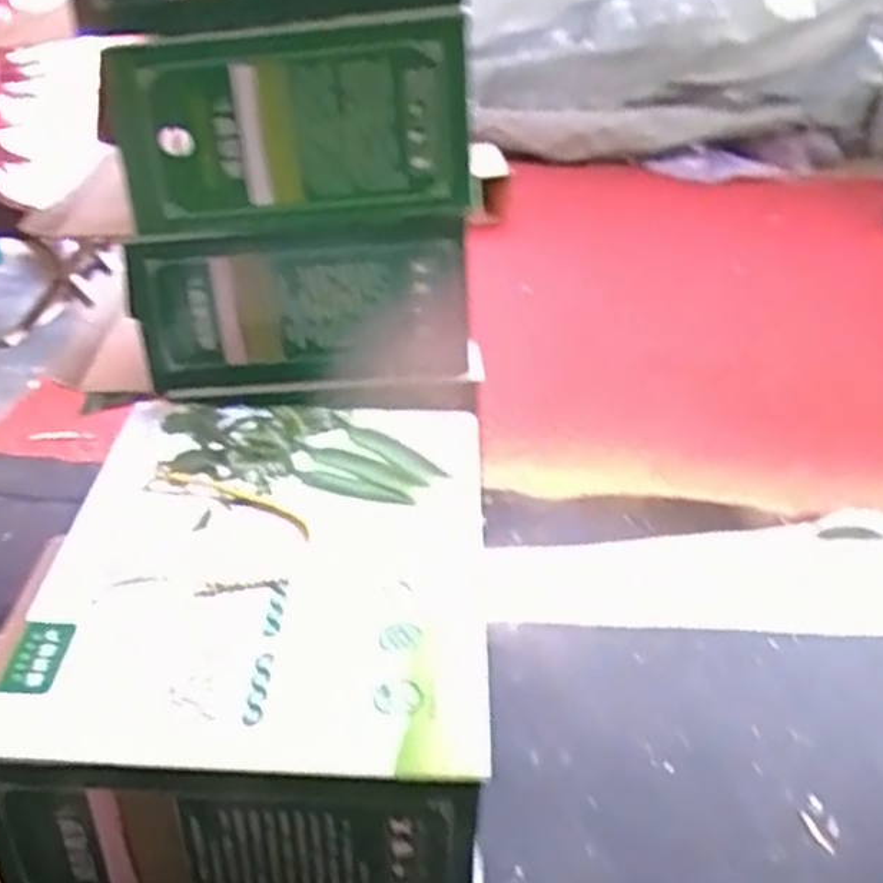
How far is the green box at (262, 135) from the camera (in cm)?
71.7
